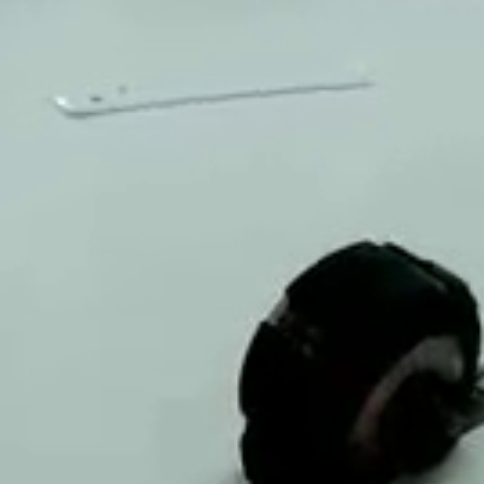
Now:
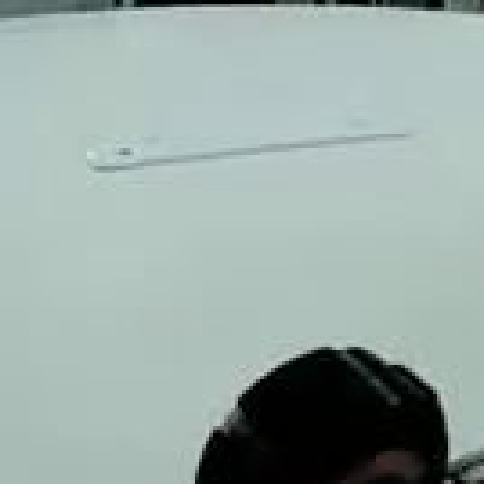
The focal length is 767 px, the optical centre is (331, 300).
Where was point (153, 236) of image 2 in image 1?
[135, 176]
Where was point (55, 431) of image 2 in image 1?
[63, 357]
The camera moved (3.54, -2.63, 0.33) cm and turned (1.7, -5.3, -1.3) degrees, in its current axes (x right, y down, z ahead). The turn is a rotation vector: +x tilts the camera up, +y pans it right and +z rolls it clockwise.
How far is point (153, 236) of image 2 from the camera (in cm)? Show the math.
Same point in image 1: (135, 176)
Lens distortion: too large to triangulate
Depth ≈ 48.3 cm
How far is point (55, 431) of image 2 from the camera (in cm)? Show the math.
Same point in image 1: (63, 357)
Lens distortion: too large to triangulate
Depth ≈ 32.0 cm
